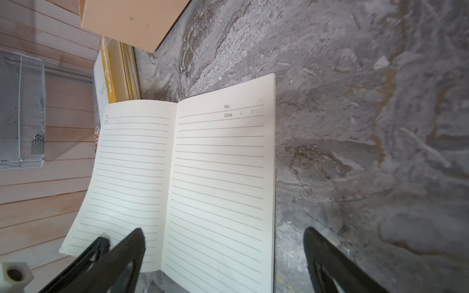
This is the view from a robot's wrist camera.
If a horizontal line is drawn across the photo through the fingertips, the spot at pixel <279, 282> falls below it.
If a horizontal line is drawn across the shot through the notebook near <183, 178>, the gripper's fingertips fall below it.
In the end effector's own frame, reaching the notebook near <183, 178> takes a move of 0.058 m left, 0.047 m down and 0.113 m forward.
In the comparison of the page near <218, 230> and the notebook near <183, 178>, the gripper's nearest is the page.
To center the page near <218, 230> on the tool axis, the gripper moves 0.008 m left and 0.066 m down.
